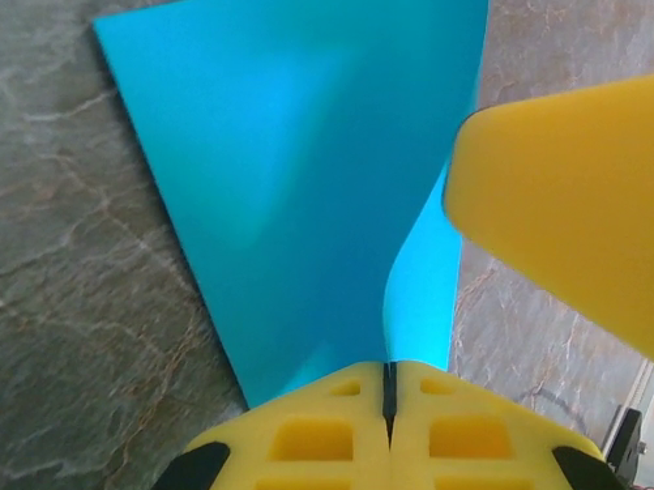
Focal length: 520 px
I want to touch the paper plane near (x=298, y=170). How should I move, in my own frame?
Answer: Go 0.017 m left, 0.036 m up and 0.017 m forward.
